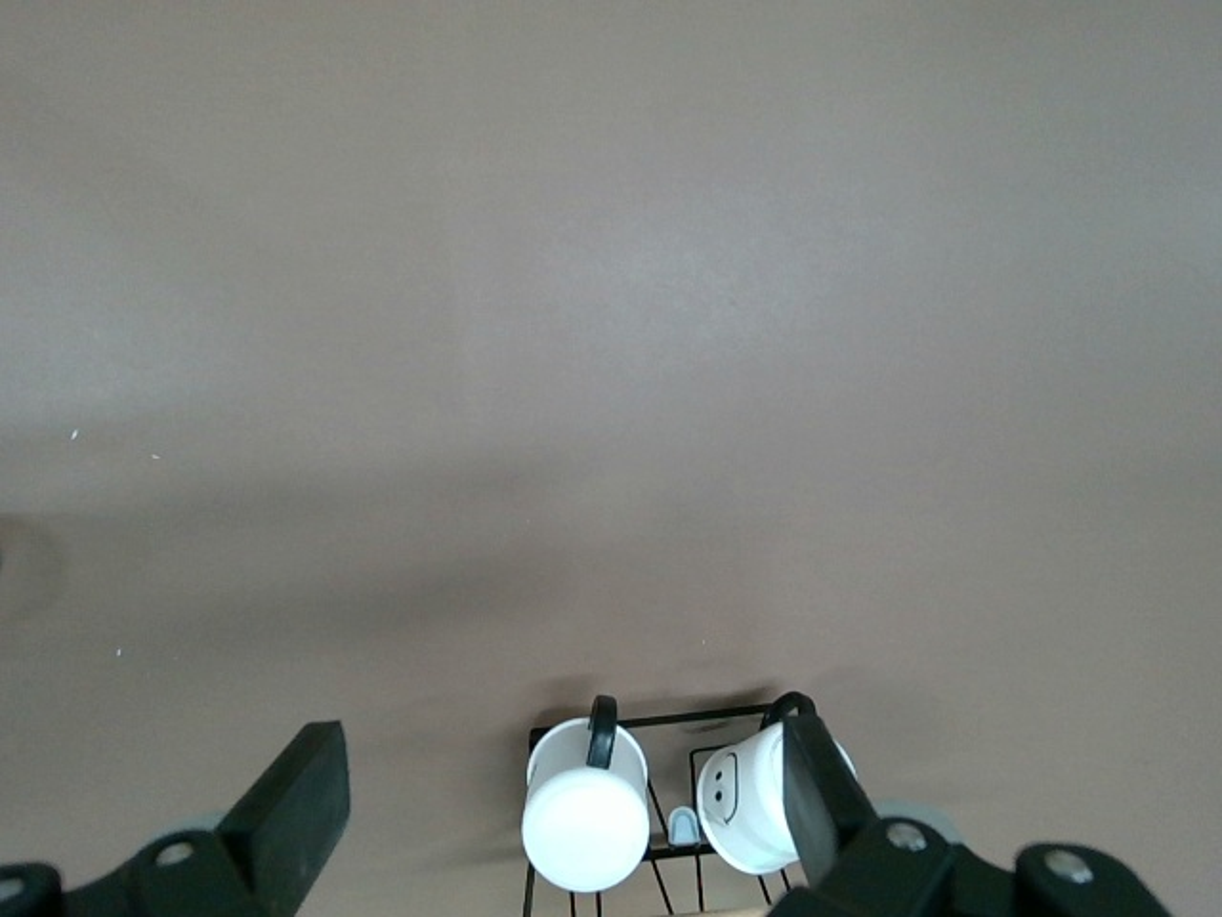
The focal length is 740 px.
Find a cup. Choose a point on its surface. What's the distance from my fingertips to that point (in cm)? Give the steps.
Where the fingertips would meet: at (567, 730), depth: about 16.4 cm
Cup: at (587, 774), depth: about 50.1 cm
Forward = object depth - fingertip depth = 50.1 - 16.4 = 33.7 cm
Right of the fingertips: about -0.9 cm
Down from the fingertips: about 15.3 cm
Total distance = sqrt(forward^2 + right^2 + down^2) = sqrt(33.7^2 + (-0.9)^2 + 15.3^2) = 37.0 cm
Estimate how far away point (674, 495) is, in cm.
61.7
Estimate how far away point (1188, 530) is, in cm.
64.0
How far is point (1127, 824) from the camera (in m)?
0.677
